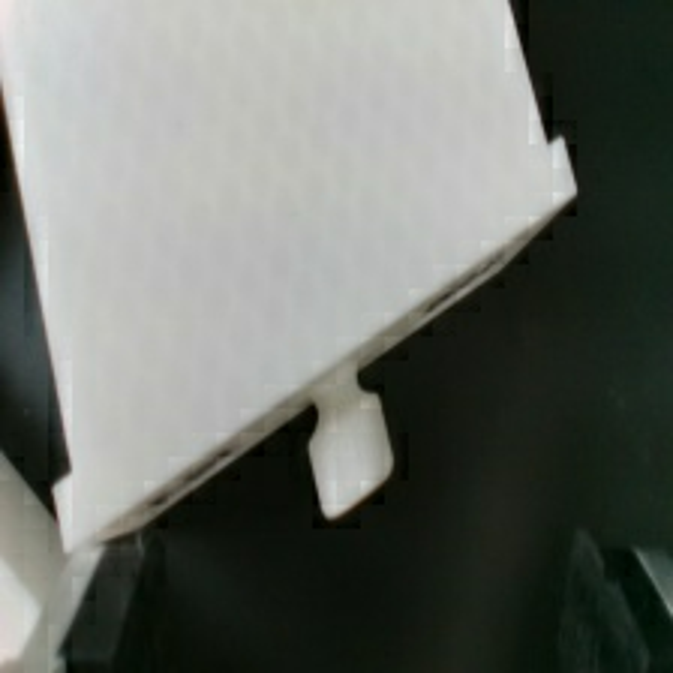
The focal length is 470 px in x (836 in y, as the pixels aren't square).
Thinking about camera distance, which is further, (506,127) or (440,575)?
(440,575)

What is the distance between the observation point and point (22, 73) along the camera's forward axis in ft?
0.315

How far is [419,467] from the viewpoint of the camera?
13.8cm

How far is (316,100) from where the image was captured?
10.0 centimetres

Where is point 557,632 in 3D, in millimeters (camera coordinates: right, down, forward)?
(62, 48, 136)

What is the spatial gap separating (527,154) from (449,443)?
55 millimetres

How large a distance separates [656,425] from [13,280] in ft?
0.622

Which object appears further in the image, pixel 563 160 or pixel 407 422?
pixel 407 422

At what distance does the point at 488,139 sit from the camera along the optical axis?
0.102 meters

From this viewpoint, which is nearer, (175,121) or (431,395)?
(175,121)

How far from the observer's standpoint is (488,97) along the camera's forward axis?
103 mm

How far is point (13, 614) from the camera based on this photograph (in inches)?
3.88

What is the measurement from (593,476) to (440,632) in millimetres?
53

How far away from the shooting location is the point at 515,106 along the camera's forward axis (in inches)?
4.05

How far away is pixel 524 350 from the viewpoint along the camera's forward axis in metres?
0.143

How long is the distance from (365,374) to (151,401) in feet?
0.209

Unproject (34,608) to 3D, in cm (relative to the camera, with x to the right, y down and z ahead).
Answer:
(-6.4, 3.3, 9.9)

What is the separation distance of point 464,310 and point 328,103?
63 mm

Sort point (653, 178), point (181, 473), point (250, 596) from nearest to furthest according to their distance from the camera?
point (181, 473), point (250, 596), point (653, 178)

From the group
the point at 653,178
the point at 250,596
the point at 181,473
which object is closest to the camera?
the point at 181,473

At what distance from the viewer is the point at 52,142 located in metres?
0.095

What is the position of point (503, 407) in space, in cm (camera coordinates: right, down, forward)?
(4.8, 1.3, 14.1)

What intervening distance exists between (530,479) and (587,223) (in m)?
0.049
